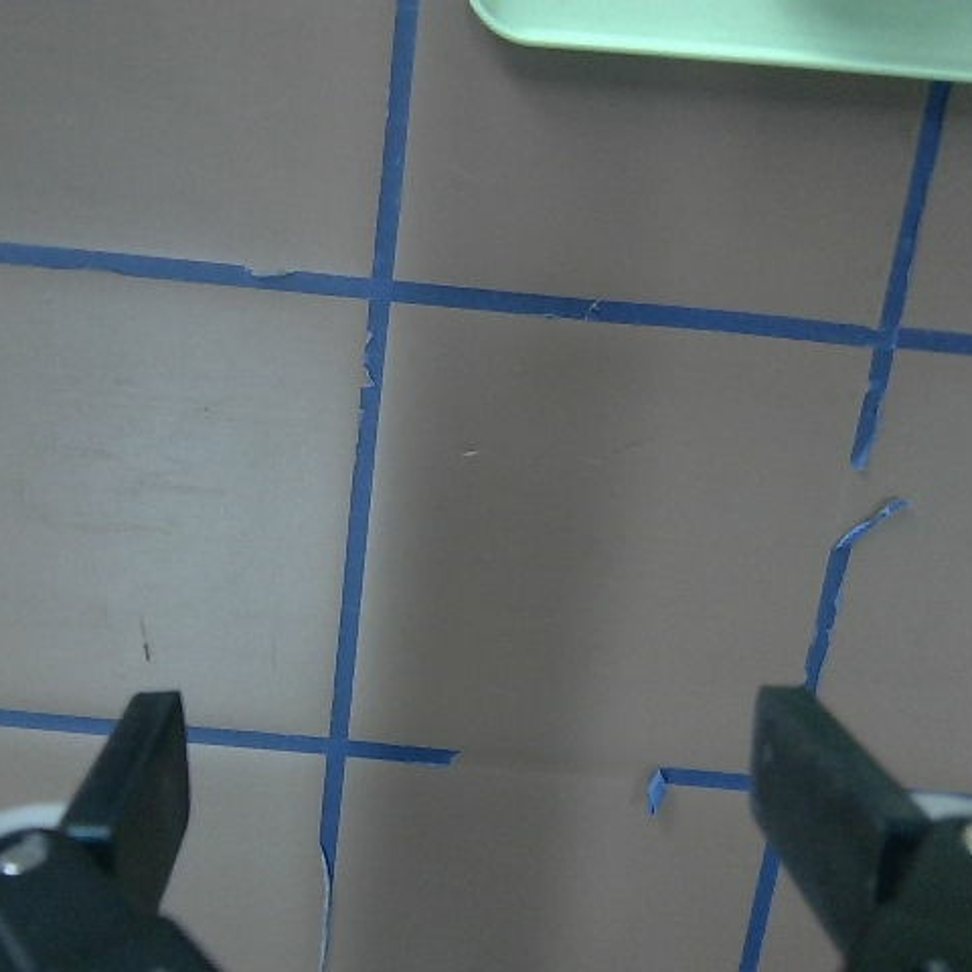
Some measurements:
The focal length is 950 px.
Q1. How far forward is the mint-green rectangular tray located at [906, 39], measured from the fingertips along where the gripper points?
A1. roughly 0.30 m

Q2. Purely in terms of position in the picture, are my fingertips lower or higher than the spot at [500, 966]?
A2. higher

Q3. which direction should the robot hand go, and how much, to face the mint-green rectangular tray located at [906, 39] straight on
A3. right by 0.20 m; up by 0.18 m

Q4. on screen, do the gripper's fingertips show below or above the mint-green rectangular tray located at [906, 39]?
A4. below

